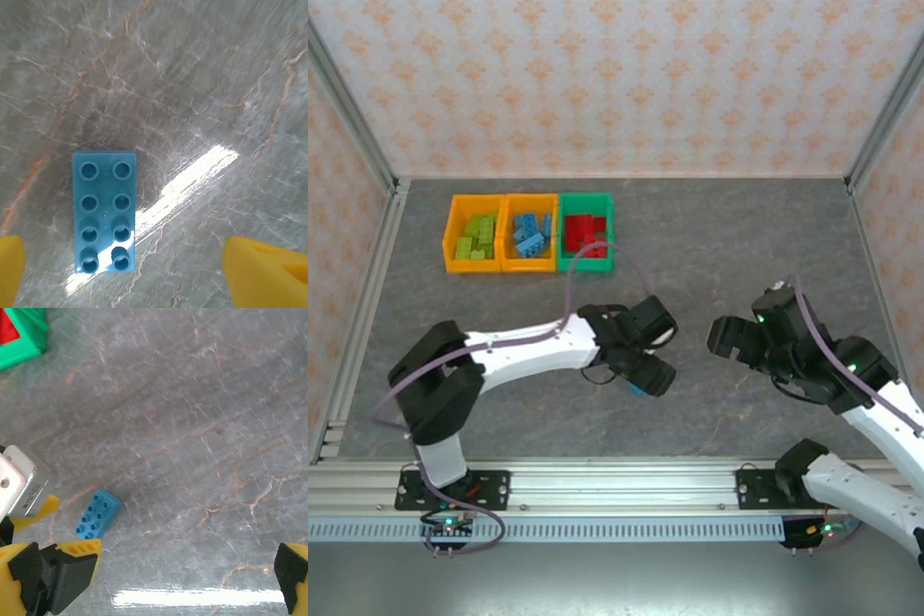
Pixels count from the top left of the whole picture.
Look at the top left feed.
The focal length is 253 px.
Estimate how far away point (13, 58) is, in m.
0.131
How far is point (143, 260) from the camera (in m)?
0.155
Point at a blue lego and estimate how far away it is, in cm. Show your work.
Location: (104, 212)
Opposite edges: (104, 152), (106, 271)
Size in the image = sqrt((106 - 104)**2 + (271 - 152)**2) = 119 px
Physical size ~ 6.2 cm
Distance = focal length * physical size / size in the image = 253 * 6.2 / 119 = 13.2 cm
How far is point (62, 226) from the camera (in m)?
0.146
